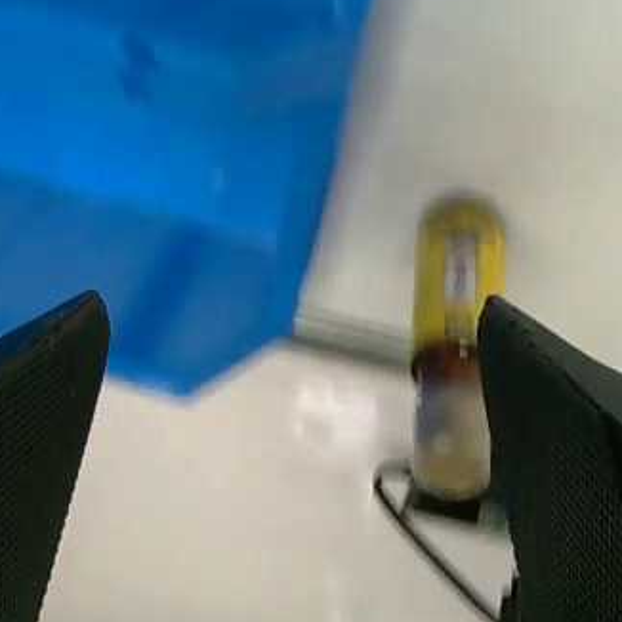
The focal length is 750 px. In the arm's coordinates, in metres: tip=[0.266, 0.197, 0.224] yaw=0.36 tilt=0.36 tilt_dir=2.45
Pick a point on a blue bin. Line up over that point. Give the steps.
Blue bin: pixel (37, 56)
Where the gripper would land: (401, 2)
Offset right in the image: about -0.108 m
Offset up in the image: about 0.009 m (as if seen from straight overhead; perspective puts the point's pixel below the landing spot)
Image right, in the arm's axes = (cos(yaw), sin(yaw)) = (cos(0.36), sin(0.36)) = (0.936, 0.352)
Image up, in the arm's axes = (-sin(yaw), cos(yaw)) = (-0.352, 0.936)
Move = offset right * image right + offset up * image up = -0.108 * (0.936, 0.352) + 0.009 * (-0.352, 0.936) = (-0.104, -0.030) m
New position = tip + move = (0.266, 0.197) + (-0.104, -0.030) = (0.162, 0.167) m
Distance to move = sqrt((-0.104)^2 + (-0.030)^2) = 0.108 m
Lined up before moving (within 0.02 m)? 0.108 >= 0.02, so no
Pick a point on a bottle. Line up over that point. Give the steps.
Bottle: pixel (460, 243)
Where the gripper would land: (401, 2)
Offset right in the image: about 0.036 m
Offset up in the image: about -0.094 m
Image right, in the arm's axes = (cos(yaw), sin(yaw)) = (cos(0.36), sin(0.36)) = (0.936, 0.352)
Image up, in the arm's axes = (-sin(yaw), cos(yaw)) = (-0.352, 0.936)
Move = offset right * image right + offset up * image up = 0.036 * (0.936, 0.352) + (-0.094) * (-0.352, 0.936) = (0.067, -0.075) m
New position = tip + move = (0.266, 0.197) + (0.067, -0.075) = (0.333, 0.122) m
Distance to move = sqrt(0.067^2 + (-0.075)^2) = 0.101 m
Lined up before moving (within 0.02 m)? 0.101 >= 0.02, so no
